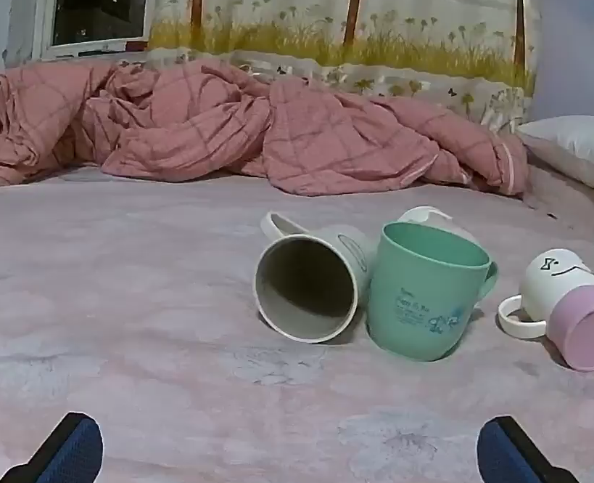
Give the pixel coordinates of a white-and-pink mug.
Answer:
(572,311)

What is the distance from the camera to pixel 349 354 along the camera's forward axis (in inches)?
12.03

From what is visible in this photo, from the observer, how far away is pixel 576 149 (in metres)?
0.91

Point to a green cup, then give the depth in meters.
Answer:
(423, 293), 0.302 meters

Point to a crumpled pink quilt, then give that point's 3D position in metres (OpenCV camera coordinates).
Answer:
(217, 130), at (-0.174, -0.247, 0.953)

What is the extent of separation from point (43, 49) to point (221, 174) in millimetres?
1056

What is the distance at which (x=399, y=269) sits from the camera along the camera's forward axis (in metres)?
0.31

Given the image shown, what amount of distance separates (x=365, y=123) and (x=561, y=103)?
2.462 feet

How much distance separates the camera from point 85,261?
0.44 metres

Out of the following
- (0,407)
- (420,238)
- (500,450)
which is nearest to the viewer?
(500,450)

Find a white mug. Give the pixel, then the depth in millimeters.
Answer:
(311, 286), 393 millimeters

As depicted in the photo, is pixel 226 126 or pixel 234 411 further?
pixel 226 126

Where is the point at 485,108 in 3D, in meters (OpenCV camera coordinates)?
(0.564, -0.410, 1.219)

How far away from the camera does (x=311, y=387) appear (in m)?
0.26

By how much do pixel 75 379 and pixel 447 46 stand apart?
1244mm

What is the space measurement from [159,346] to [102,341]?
0.138ft

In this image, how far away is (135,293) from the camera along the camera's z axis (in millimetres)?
375

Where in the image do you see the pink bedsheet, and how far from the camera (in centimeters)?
(144, 384), 24.2 centimeters

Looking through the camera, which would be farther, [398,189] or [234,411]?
[398,189]

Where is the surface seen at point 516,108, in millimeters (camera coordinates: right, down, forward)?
(664, -417, 1200)

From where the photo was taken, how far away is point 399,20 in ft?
3.83

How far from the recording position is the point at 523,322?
0.38 metres
